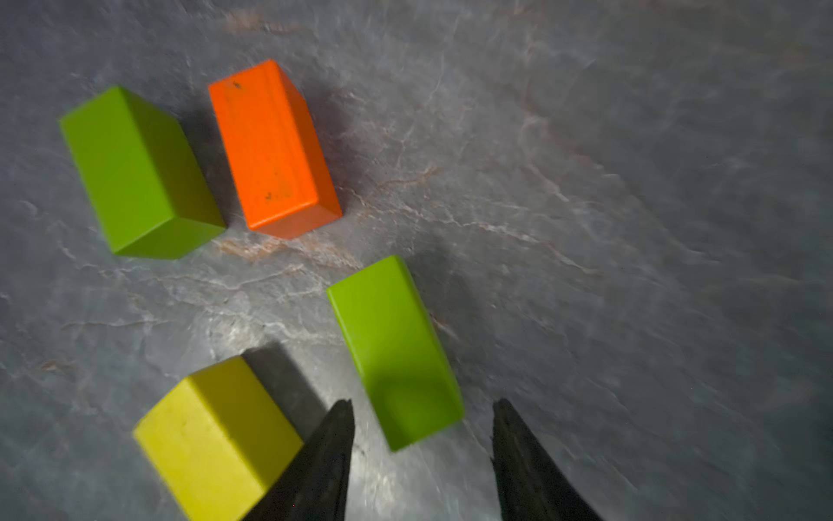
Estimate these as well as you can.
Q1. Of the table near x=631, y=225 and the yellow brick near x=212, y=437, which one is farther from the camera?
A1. table

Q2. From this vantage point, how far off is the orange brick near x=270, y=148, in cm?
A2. 11.3

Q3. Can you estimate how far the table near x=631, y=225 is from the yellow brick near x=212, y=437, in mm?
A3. 191

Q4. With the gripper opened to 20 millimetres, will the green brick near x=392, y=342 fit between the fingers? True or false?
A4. false

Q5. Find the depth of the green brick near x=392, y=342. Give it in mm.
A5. 106

